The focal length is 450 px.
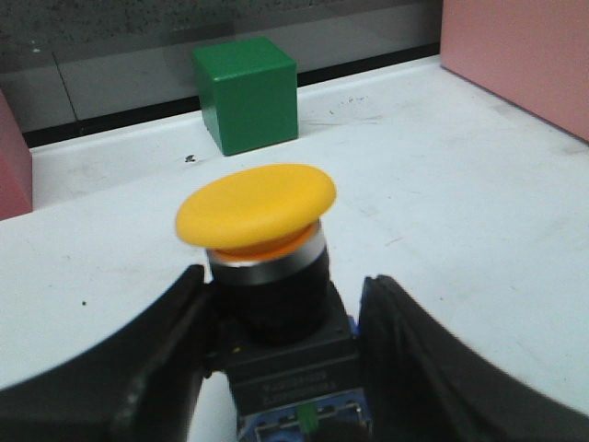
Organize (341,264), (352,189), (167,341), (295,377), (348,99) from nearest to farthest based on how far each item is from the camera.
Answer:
(167,341) < (295,377) < (341,264) < (352,189) < (348,99)

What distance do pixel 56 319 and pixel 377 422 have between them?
0.132 metres

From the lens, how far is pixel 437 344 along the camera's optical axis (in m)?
0.083

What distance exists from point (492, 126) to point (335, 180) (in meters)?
0.113

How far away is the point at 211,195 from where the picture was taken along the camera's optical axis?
0.357ft

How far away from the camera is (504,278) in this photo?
185mm

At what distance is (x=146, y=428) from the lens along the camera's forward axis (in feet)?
0.236

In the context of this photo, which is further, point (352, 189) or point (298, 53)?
point (298, 53)

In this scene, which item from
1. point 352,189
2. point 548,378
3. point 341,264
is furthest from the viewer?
point 352,189

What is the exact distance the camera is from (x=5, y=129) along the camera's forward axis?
0.747ft

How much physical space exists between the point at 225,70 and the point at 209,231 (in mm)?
168

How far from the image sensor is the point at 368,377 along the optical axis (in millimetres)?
109

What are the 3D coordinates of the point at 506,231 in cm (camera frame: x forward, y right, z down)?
(20.8, 9.7, 1.4)

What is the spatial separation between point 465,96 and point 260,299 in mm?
265

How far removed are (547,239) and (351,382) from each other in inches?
5.39

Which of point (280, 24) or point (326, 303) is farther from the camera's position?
point (280, 24)

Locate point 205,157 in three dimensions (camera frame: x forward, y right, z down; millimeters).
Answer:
(265, -53, -25)

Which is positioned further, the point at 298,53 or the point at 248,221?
the point at 298,53

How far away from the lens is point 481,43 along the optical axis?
0.304m

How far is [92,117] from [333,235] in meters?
0.185

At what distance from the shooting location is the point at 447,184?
238mm

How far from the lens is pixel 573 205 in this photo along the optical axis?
0.725ft

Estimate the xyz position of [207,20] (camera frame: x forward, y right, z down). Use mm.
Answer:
(283, -55, -112)
